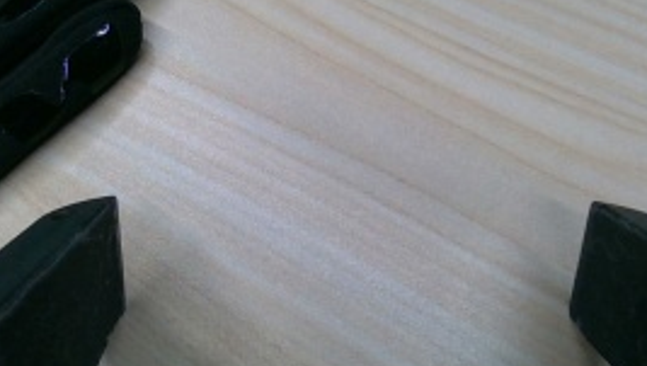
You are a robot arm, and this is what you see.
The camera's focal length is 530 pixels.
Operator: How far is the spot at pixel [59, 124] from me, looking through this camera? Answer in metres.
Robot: ~0.118 metres
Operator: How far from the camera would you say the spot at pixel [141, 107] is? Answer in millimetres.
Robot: ~122 millimetres
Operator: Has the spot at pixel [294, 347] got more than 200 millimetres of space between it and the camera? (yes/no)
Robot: no
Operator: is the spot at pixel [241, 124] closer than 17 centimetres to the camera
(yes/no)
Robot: yes
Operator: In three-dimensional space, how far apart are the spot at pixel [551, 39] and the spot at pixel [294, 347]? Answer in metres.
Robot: ~0.101 metres
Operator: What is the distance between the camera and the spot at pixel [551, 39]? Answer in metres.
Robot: ~0.139 metres
